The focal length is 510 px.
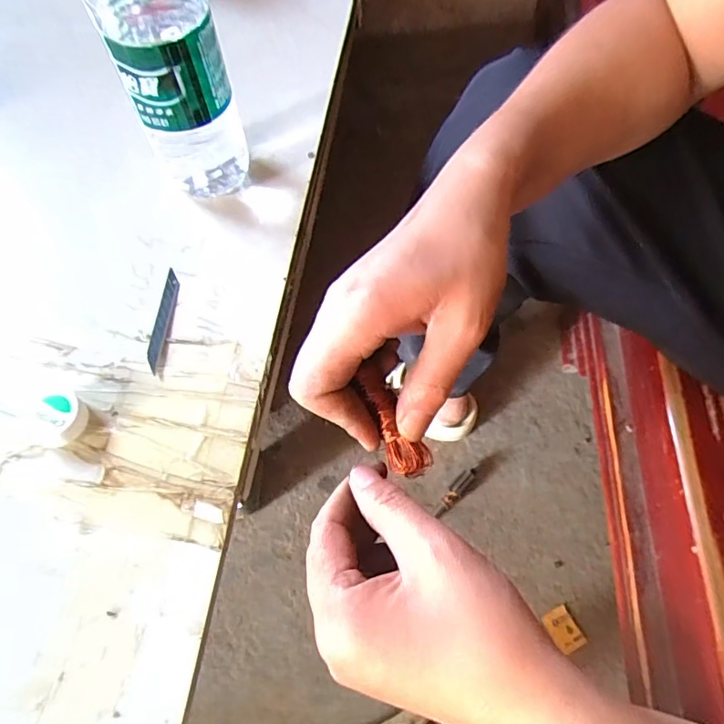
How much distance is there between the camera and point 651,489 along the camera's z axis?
53.6 cm

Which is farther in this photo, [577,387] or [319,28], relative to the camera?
[577,387]

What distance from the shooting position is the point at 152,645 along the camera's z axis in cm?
25.3

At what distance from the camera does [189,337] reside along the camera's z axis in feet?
1.083

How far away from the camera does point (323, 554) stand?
21.4 centimetres

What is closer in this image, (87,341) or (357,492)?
(357,492)

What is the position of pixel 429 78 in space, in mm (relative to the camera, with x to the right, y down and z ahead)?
(150, -625, 1128)

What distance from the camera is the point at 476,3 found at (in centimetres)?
126.7

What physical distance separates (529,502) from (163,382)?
576 millimetres

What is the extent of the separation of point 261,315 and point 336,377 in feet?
0.449

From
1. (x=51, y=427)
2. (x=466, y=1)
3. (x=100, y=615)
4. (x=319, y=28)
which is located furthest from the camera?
(x=466, y=1)

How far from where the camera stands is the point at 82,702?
9.55 inches

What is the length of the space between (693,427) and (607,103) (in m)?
0.314

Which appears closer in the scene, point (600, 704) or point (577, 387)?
point (600, 704)

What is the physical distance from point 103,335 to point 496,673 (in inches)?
11.43

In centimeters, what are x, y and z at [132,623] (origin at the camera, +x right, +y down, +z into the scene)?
(-11.6, 13.2, 25.8)

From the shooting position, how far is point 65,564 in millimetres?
269

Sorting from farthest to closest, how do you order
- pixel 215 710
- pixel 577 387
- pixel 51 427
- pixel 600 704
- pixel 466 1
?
pixel 466 1, pixel 577 387, pixel 215 710, pixel 51 427, pixel 600 704

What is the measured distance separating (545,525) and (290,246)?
1.828ft

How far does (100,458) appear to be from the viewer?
293mm

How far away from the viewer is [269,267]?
0.357 metres

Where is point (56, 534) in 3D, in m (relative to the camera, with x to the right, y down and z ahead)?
(-0.165, 0.093, 0.275)

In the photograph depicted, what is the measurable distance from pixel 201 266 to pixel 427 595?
0.869 feet
